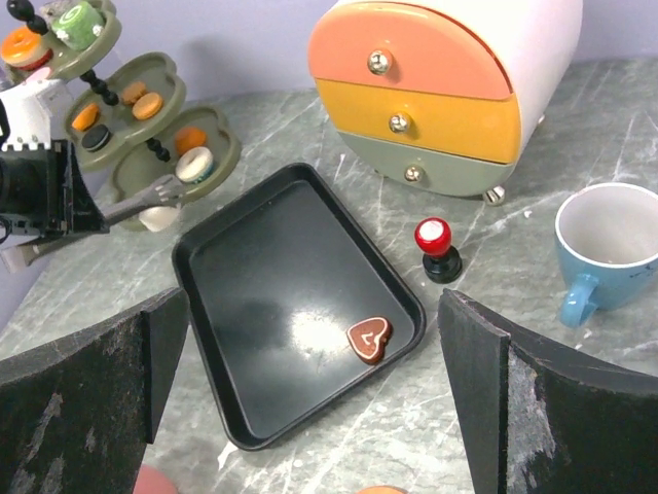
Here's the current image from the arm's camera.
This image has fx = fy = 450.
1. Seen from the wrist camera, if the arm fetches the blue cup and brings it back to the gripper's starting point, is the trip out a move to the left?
no
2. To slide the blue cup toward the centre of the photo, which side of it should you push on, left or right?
right
